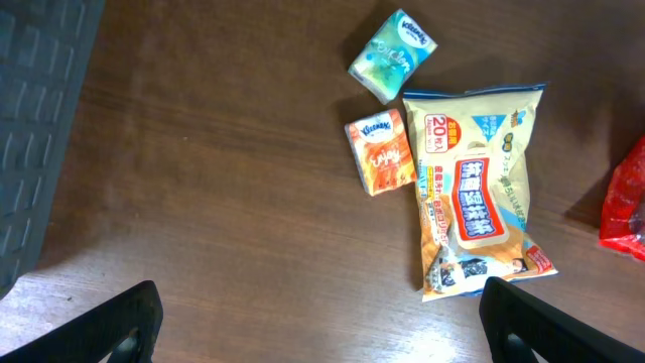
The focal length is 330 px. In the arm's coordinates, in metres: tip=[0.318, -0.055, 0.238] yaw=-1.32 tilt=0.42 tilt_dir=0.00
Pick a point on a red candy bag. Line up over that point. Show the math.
Red candy bag: pixel (623, 207)
Spot straight below the gripper: (296, 201)
Error right in the picture ≈ 0.358 m
Error up in the picture ≈ -0.004 m
Picture right, in the arm's axes = (cos(yaw), sin(yaw)) = (cos(-1.32), sin(-1.32)) = (0.248, -0.969)
Picture up, in the arm's axes = (-sin(yaw), cos(yaw)) = (0.969, 0.248)
Move = error right · picture right + error up · picture up = 0.358 · (0.248, -0.969) + (-0.004) · (0.969, 0.248) = (0.085, -0.348) m
New position = tip + move = (0.318, -0.055) + (0.085, -0.348) = (0.403, -0.403) m
Length of the move = √(0.085² + (-0.348)²) = 0.358 m
Already lined up (within 0.02 m)? 0.358 ≥ 0.02, so no
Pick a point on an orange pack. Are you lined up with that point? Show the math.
Orange pack: pixel (377, 136)
Spot straight below the gripper: (296, 201)
Error right in the picture ≈ 0.075 m
Error up in the picture ≈ 0.066 m
Picture right, in the arm's axes = (cos(yaw), sin(yaw)) = (cos(-1.32), sin(-1.32)) = (0.248, -0.969)
Picture up, in the arm's axes = (-sin(yaw), cos(yaw)) = (0.969, 0.248)
Move = error right · picture right + error up · picture up = 0.075 · (0.248, -0.969) + 0.066 · (0.969, 0.248) = (0.083, -0.056) m
New position = tip + move = (0.318, -0.055) + (0.083, -0.056) = (0.401, -0.111) m
Length of the move = √(0.083² + (-0.056)²) = 0.100 m
Lined up (within 0.02 m)? 0.100 ≥ 0.02, so no
